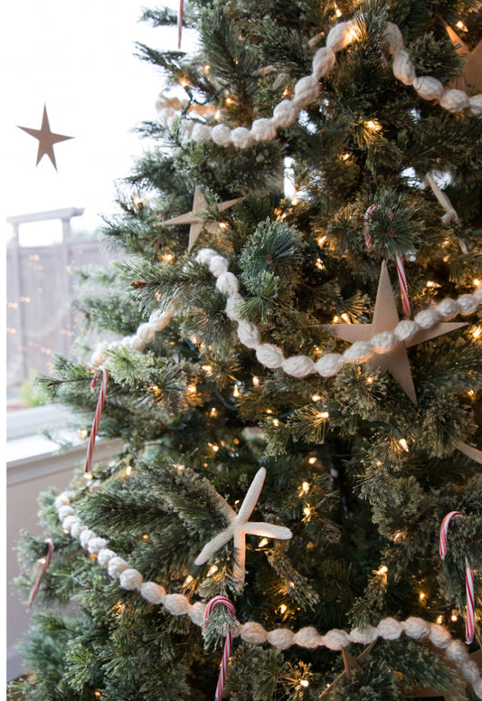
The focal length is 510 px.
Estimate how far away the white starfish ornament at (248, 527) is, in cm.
60.7
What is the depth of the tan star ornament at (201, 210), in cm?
69.8
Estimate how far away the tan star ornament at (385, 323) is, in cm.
58.8
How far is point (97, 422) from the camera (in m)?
0.68
